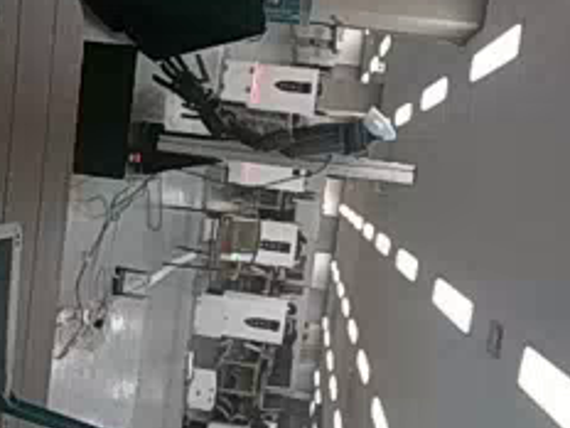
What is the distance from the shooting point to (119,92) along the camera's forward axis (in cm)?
220.1

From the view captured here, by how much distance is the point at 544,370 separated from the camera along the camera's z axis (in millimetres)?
3233

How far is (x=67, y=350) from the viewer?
8.644ft

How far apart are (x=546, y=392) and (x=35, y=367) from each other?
3.197 metres

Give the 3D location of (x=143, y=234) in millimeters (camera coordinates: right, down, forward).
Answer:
(-1004, 148, 3727)

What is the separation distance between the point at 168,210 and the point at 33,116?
3.606m

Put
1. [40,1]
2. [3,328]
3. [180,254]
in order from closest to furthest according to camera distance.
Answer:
[3,328]
[40,1]
[180,254]

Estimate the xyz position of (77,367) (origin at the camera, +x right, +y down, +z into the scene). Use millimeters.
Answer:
(-1135, 840, 2824)

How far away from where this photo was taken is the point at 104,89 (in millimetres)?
2207

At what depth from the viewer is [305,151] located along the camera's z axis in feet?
7.277

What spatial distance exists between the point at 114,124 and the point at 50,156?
154.7 centimetres

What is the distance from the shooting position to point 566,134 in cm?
343.2

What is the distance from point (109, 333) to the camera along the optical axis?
3.258 metres

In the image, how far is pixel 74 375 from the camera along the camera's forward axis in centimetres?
281.2

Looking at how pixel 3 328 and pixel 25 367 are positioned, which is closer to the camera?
pixel 3 328

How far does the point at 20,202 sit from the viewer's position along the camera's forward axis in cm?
67.3

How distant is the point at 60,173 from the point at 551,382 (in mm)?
3191

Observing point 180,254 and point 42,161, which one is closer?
point 42,161

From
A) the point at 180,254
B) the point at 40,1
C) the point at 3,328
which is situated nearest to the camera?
the point at 3,328

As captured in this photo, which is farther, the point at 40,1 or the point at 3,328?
the point at 40,1

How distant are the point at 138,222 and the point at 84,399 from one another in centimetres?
119.0

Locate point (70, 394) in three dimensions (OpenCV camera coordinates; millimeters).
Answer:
(-1157, 973, 2772)

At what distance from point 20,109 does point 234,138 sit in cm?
155.4
